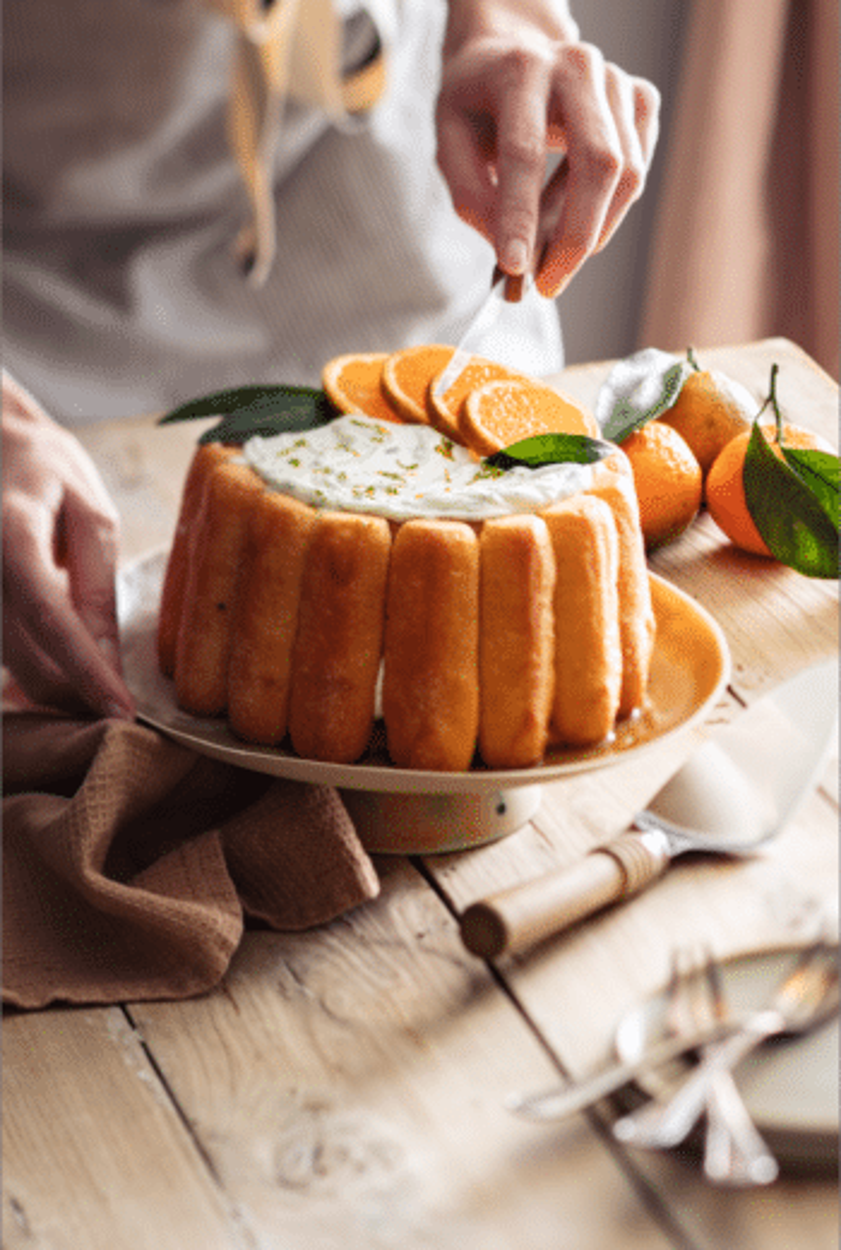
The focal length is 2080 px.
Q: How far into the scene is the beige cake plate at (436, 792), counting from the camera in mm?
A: 853 millimetres
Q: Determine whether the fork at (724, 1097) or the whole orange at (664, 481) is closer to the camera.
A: the fork
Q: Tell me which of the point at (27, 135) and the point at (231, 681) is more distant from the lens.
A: the point at (27, 135)
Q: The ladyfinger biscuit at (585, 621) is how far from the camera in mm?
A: 867 millimetres
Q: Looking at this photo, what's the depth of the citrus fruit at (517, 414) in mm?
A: 928 millimetres
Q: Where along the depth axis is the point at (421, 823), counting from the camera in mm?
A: 879 millimetres
